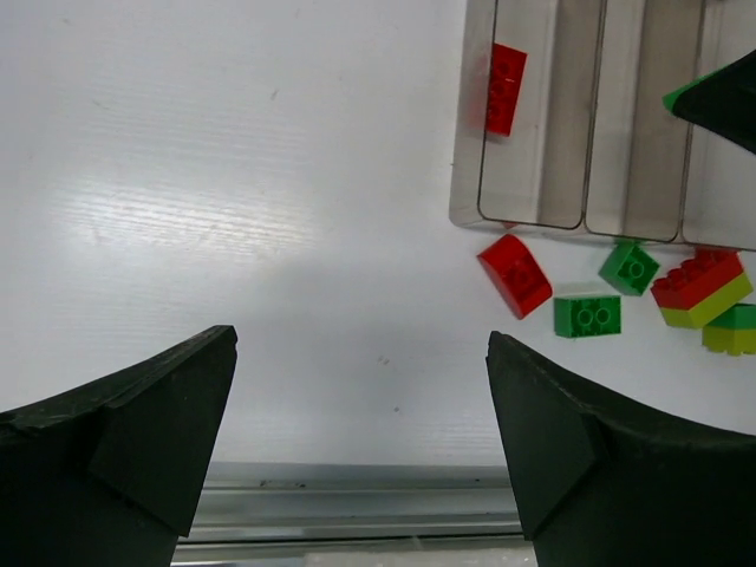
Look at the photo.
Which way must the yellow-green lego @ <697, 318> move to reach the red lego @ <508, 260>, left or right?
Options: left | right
left
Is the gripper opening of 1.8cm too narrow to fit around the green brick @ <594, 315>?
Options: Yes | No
Yes
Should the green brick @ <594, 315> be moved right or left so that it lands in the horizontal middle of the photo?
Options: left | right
left
